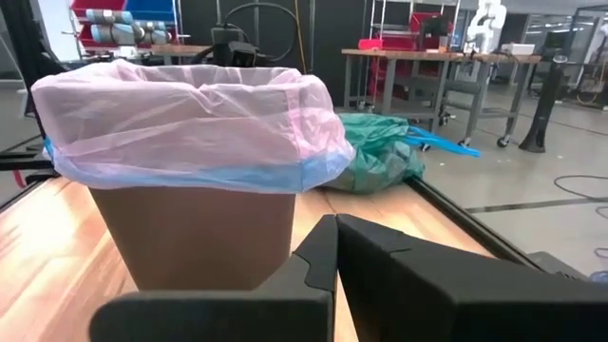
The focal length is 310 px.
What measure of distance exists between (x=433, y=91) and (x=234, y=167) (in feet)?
12.56

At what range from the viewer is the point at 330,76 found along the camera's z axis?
4.97m

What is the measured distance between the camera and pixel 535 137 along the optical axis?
3.42 metres

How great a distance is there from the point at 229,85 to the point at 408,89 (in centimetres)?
406.7

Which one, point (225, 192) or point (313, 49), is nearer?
point (225, 192)

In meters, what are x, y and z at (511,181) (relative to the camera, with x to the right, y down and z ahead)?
(1.762, 0.077, 2.597)

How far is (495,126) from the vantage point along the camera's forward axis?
407.4 centimetres

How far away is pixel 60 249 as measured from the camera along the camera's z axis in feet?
1.36

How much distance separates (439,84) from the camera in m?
3.27

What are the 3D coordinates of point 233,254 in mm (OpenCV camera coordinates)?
(-63, 71, 267)

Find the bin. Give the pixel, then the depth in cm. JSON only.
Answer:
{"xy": [195, 238], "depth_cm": 25.1}

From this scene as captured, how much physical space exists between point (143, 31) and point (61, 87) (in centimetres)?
309.3

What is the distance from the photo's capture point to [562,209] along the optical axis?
2.19 meters

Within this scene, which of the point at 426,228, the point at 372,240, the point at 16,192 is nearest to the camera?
the point at 372,240

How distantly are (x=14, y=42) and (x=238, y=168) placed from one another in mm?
659

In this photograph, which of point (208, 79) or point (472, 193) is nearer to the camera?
point (208, 79)

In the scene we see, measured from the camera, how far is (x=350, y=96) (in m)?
4.77

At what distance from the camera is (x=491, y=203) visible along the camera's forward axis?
87.63 inches
